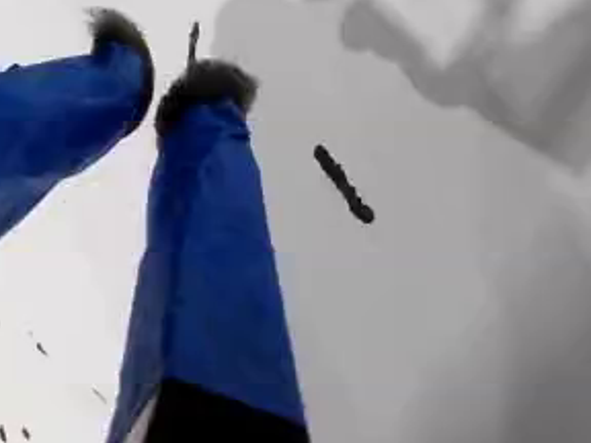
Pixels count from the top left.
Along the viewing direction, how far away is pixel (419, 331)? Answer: I'd estimate 19 cm.
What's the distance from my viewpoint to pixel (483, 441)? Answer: About 18 cm from the camera.
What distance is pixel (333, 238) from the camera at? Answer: Around 19 cm.
